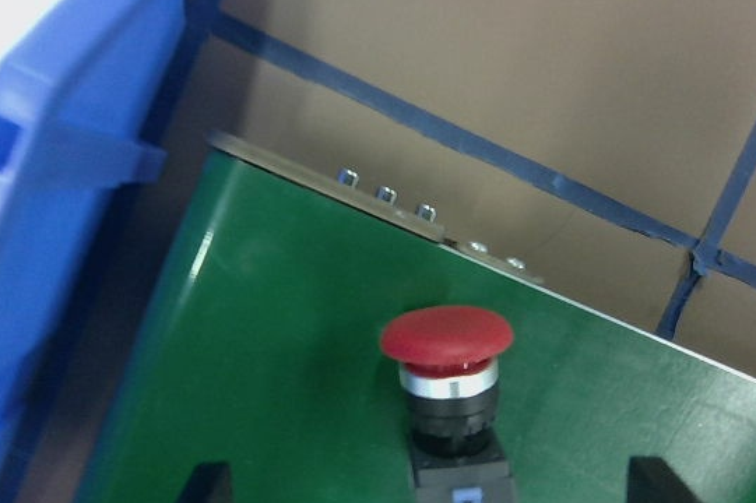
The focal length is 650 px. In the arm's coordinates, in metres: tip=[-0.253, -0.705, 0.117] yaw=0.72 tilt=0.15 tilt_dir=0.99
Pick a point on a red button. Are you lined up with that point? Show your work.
Red button: at (446, 340)
Where the gripper would land: (388, 406)
Gap right in the image ≈ 0.018 m
Gap up in the image ≈ 0.023 m
Image right, in the arm's axes = (cos(yaw), sin(yaw)) = (cos(0.72), sin(0.72)) = (0.752, 0.659)
Image up, in the arm's axes = (-sin(yaw), cos(yaw)) = (-0.659, 0.752)
Move = gap right × image right + gap up × image up = 0.018 × (0.752, 0.659) + 0.023 × (-0.659, 0.752) = (-0.002, 0.029) m
Goal = tip + move = (-0.253, -0.705) + (-0.002, 0.029) = (-0.255, -0.676) m
Distance to move = √((-0.002)² + 0.029²) = 0.029 m
Lined up (within 0.02 m)? 0.029 ≥ 0.02, so no
